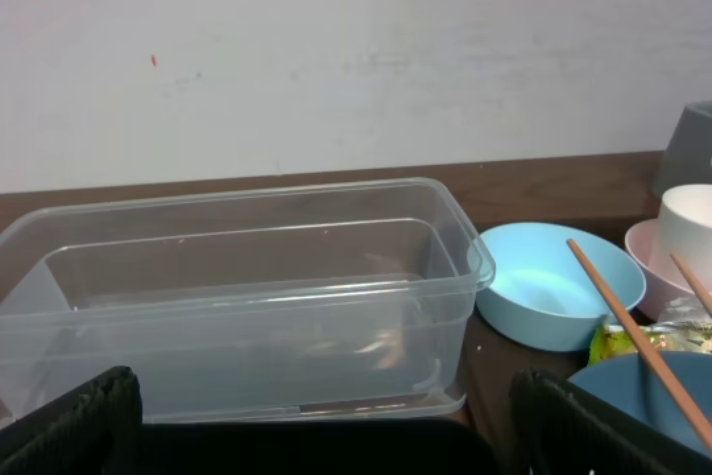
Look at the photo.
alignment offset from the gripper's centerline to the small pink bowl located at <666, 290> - right: 239 mm, down: 91 mm
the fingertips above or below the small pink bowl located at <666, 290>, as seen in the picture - below
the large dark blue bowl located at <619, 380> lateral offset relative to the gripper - right: 165 mm
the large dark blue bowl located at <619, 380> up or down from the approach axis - down
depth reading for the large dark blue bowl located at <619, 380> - 236 mm
